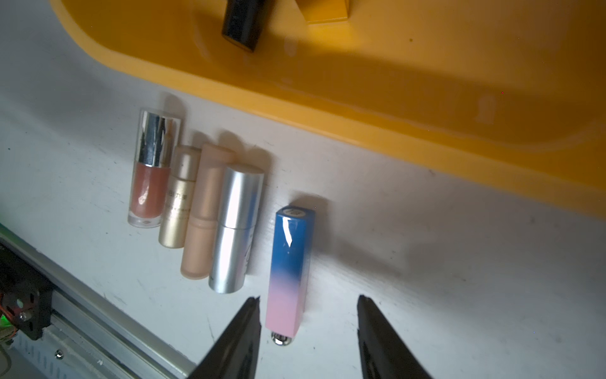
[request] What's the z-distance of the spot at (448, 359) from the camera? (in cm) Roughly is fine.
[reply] 12 cm
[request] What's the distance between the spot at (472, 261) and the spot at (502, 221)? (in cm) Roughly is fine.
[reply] 2 cm
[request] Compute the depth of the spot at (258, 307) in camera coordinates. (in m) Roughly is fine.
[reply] 0.09 m
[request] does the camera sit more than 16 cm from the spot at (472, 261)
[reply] No
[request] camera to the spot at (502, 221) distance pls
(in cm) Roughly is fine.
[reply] 10 cm
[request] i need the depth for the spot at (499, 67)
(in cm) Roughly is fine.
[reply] 9 cm
